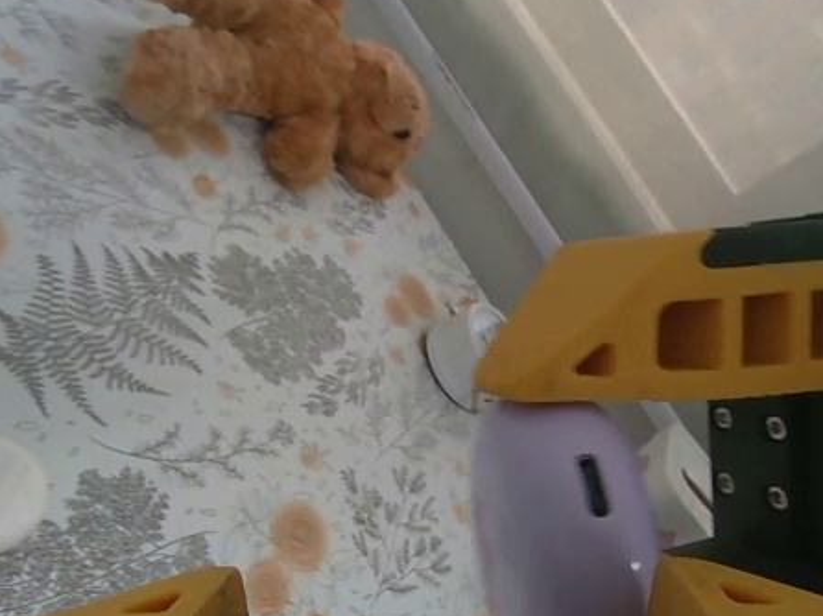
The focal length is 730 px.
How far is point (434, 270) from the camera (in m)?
0.699
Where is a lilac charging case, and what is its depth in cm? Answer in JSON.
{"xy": [565, 539], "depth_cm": 9.5}
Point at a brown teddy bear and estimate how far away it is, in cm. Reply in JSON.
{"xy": [266, 52], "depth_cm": 54.0}
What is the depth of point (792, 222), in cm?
10.9
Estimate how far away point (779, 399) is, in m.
0.158
